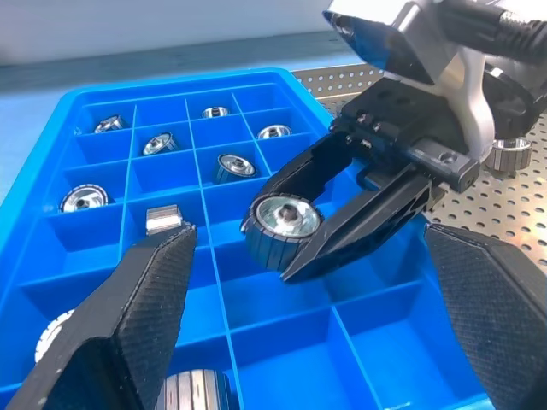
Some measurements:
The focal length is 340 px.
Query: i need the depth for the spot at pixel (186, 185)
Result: 291 mm
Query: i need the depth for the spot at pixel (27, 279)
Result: 182 mm
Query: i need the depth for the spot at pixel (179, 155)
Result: 275 mm
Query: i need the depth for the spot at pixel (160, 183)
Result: 284 mm
